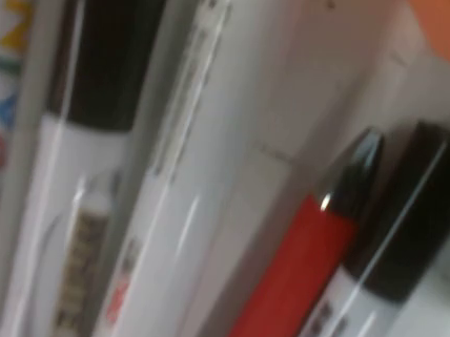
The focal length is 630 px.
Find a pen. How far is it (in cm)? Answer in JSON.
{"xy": [442, 173], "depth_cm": 11.1}
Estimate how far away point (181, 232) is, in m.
0.112
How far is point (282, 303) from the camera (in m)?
0.122
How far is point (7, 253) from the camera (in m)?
0.121
